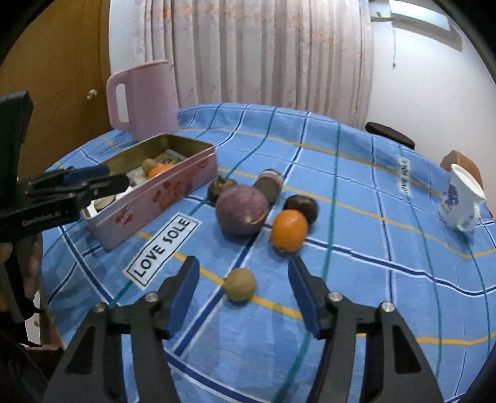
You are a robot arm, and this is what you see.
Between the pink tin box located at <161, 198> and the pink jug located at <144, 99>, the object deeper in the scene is the pink jug.
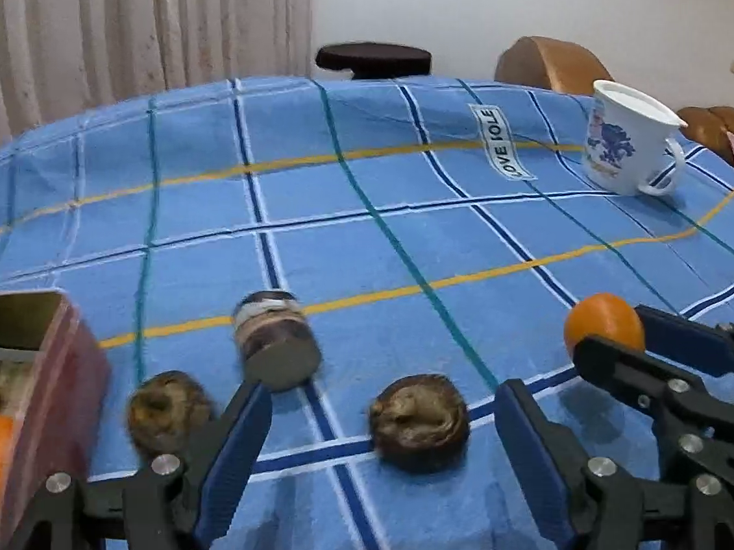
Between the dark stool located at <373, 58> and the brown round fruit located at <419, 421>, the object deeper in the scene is the dark stool.
